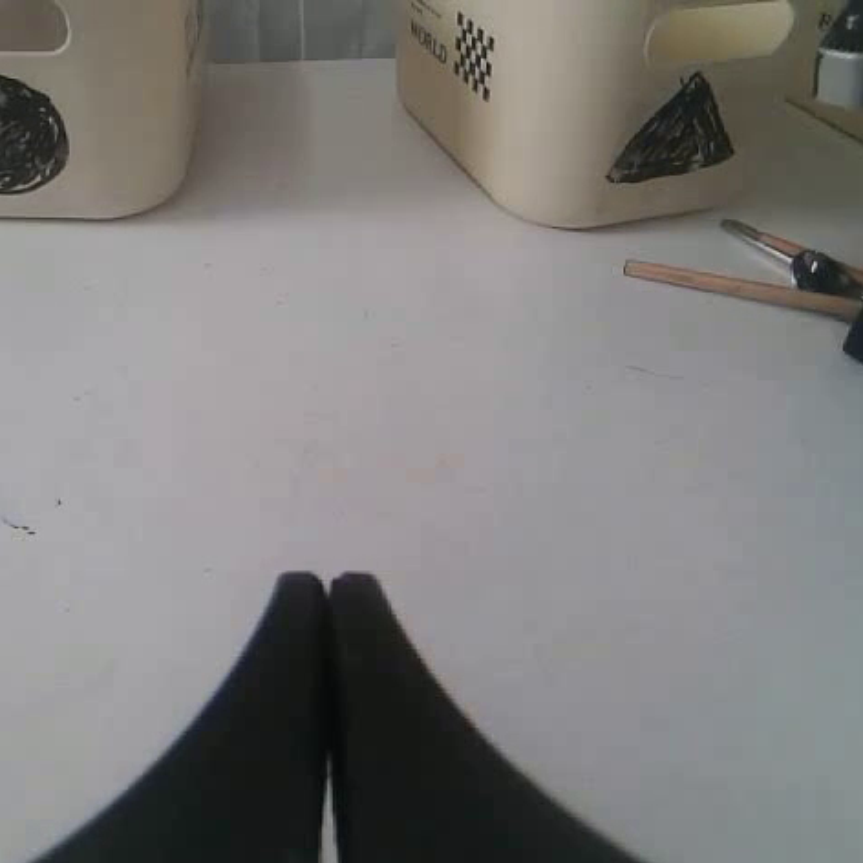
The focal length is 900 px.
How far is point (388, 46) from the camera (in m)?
0.74
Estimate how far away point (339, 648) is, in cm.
9.4
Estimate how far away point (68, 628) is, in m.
0.27
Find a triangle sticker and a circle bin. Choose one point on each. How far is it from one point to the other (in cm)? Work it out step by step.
Triangle sticker: pixel (671, 130), depth ≈ 45.0 cm
Circle bin: pixel (101, 108), depth ≈ 43.6 cm
Offset across the image ≈ 28.0 cm
Depth offset = 45.0 − 43.6 = 1.4 cm
Total distance = √(offset across the image² + depth offset²) = √(28.0² + 1.4²) = 28.0 cm
